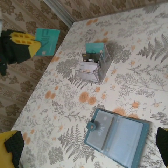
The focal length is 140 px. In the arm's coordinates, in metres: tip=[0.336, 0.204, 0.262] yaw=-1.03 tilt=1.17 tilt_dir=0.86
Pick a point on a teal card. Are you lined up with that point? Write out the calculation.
Teal card: at (47, 42)
Spot straight below the gripper: (166, 164)
Error right in the image ~ -0.147 m
Error up in the image ~ 0.254 m
Image right, in the arm's axes = (cos(yaw), sin(yaw)) = (cos(-1.03), sin(-1.03)) = (0.515, -0.857)
Image up, in the arm's axes = (-sin(yaw), cos(yaw)) = (0.857, 0.515)
Move = error right * image right + error up * image up = -0.147 * (0.515, -0.857) + 0.254 * (0.857, 0.515) = (0.142, 0.257) m
Goal = tip + move = (0.336, 0.204) + (0.142, 0.257) = (0.478, 0.461) m
Distance to move = sqrt(0.142**2 + 0.257**2) = 0.294 m
Lined up (within 0.02 m)? 0.294 >= 0.02, so no
